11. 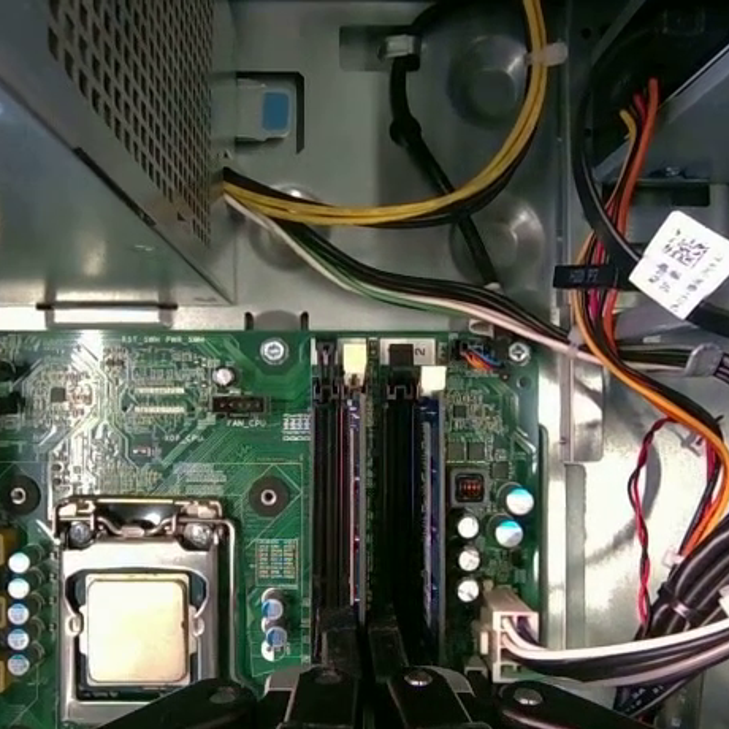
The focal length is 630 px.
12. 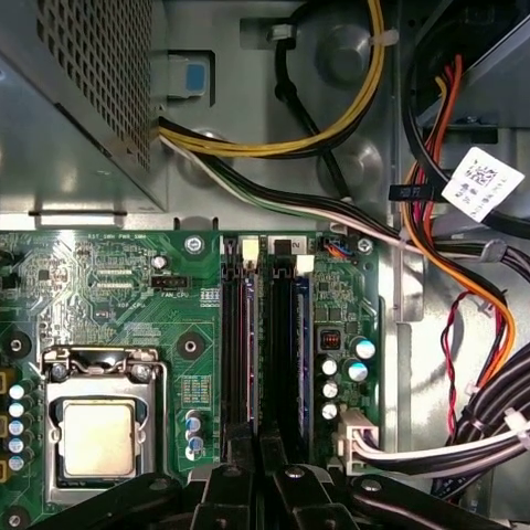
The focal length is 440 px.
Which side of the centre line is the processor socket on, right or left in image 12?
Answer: left
